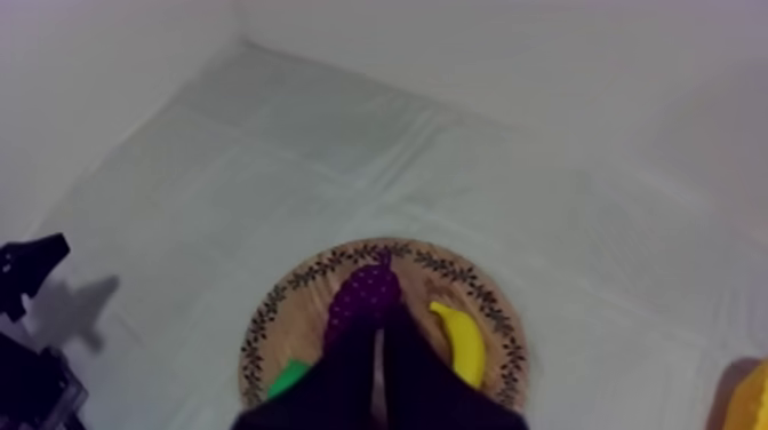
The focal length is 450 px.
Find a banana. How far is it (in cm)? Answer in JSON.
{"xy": [465, 336], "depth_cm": 44.4}
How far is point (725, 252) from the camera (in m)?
0.516
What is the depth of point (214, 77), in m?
0.824
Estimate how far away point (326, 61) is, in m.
0.813
